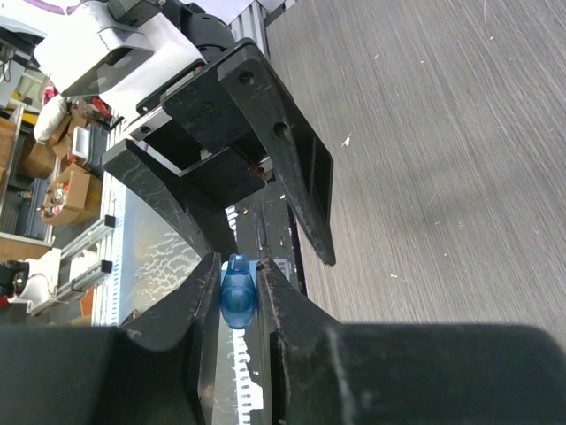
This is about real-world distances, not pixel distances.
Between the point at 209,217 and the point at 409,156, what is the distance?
0.967ft

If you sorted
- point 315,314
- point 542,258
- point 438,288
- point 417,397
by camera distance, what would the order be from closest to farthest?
point 417,397 → point 315,314 → point 542,258 → point 438,288

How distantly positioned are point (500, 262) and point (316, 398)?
0.383 metres

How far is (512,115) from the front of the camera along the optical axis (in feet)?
1.316

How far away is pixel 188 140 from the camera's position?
24.3 centimetres

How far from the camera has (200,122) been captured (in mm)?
215

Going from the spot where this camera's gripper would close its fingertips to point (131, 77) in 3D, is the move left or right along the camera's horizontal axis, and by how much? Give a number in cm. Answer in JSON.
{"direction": "left", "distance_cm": 6.2}

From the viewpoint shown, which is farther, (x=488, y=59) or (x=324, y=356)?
(x=488, y=59)

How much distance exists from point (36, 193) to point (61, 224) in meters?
0.949

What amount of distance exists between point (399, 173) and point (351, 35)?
24.1cm

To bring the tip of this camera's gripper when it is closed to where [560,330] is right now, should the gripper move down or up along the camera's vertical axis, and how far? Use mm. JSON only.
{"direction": "down", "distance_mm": 76}

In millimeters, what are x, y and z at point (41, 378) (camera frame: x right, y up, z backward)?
(-20, -14, -29)

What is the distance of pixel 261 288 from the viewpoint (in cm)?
11.0

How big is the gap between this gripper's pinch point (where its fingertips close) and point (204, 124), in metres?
0.103

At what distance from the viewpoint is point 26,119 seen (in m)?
3.640

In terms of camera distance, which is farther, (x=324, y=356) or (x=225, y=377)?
(x=225, y=377)

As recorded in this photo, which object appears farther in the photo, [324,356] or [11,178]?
[11,178]

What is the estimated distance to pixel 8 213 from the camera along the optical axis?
3416 millimetres

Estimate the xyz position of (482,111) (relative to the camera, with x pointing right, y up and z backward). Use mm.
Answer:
(206, 106, -421)

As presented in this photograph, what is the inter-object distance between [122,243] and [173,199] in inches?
27.27

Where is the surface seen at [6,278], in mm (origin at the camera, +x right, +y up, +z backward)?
(-734, -175, -939)

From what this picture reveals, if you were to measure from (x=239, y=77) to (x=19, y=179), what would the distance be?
4.308 metres

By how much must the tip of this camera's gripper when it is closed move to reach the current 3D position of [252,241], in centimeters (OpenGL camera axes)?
(-2.9, -2.4, -43.0)

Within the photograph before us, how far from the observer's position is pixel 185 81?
201mm

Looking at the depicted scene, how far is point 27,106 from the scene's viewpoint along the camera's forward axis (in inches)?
147.53

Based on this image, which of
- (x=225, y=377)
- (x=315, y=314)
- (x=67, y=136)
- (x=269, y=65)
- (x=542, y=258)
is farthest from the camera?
(x=67, y=136)

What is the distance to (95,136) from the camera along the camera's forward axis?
10.104 ft
